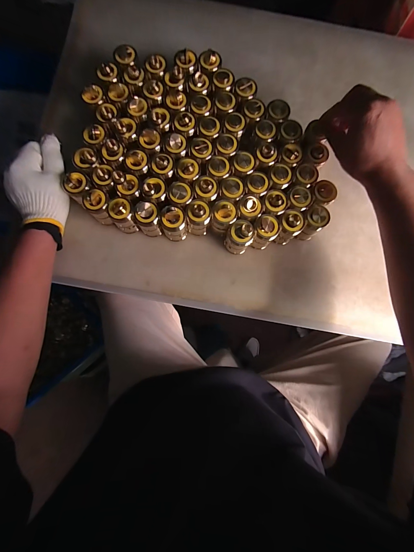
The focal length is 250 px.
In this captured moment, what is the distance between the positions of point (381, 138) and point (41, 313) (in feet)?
1.589

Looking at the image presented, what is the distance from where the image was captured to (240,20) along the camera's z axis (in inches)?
18.70

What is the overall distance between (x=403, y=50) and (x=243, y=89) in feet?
1.228

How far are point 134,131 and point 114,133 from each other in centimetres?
3.4

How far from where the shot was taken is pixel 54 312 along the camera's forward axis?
75.3cm

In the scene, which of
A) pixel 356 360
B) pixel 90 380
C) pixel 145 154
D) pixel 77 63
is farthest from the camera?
pixel 90 380

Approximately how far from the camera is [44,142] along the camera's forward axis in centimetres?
37.3

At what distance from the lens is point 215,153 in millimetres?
392

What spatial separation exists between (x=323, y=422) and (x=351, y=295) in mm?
267

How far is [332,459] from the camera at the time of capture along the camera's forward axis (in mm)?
496

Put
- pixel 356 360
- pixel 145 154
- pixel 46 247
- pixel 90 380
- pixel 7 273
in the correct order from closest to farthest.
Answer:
pixel 7 273
pixel 46 247
pixel 145 154
pixel 356 360
pixel 90 380

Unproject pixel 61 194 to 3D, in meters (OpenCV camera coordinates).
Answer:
(-0.223, -0.125, 0.384)

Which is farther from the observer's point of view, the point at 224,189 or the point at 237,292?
the point at 237,292

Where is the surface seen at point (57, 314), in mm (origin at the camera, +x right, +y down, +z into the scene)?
(-452, 117, 756)

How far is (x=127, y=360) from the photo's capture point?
509 millimetres

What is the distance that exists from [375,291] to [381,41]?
50.8cm

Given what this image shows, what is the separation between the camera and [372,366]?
0.537 m

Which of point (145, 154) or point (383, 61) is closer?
point (145, 154)

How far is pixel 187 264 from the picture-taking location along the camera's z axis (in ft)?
1.375

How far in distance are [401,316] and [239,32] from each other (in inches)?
22.13

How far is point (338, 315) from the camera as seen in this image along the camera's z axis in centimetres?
42.0

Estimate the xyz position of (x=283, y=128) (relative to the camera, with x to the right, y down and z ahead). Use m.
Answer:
(0.121, -0.234, 0.397)

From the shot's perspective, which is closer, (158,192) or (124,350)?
(158,192)
